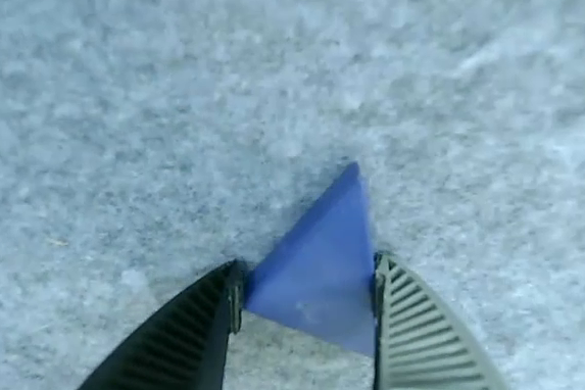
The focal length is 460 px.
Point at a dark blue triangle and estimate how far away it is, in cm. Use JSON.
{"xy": [318, 267], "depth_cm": 11.0}
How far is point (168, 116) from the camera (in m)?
0.090
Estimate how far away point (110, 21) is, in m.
0.079
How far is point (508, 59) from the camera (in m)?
0.086
